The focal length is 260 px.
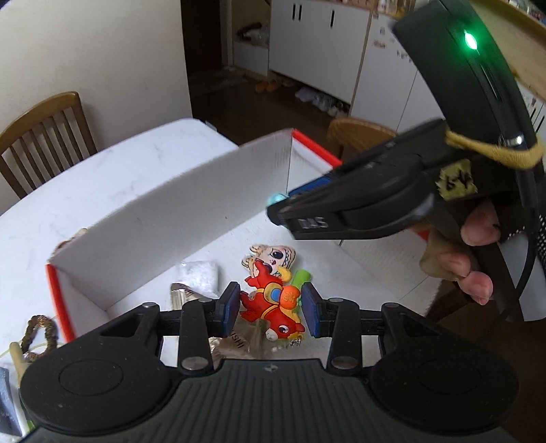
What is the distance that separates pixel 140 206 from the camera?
0.661 ft

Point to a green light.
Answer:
(470,42)

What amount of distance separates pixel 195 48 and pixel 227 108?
1039 mm

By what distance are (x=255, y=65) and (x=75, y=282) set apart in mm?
2685

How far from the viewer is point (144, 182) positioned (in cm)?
35.2

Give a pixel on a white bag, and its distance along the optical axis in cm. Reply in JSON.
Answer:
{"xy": [201, 276], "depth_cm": 25.1}

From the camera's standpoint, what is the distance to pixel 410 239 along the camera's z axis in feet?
0.657

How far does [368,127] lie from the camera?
0.440 metres

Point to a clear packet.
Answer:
[239,344]

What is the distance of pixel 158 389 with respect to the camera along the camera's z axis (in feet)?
0.152

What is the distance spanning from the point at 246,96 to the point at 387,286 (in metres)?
2.258

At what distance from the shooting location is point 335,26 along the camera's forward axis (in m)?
1.386

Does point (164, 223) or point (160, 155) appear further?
point (160, 155)

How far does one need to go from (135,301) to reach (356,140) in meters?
0.466

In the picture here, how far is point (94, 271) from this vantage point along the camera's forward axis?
0.647 feet

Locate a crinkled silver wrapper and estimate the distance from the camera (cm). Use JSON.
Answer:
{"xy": [181, 295], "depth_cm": 21.1}

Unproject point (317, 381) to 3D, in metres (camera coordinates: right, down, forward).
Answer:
(0.011, 0.037, 0.053)

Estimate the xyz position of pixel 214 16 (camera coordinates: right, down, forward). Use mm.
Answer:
(-599, -2243, 1999)

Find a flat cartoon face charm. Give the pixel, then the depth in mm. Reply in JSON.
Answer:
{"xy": [273, 256], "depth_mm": 253}

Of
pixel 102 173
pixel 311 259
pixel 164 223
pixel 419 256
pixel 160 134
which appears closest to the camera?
pixel 419 256

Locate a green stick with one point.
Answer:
(300,278)

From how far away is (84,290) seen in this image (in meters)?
0.197

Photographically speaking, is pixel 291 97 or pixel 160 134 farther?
pixel 291 97
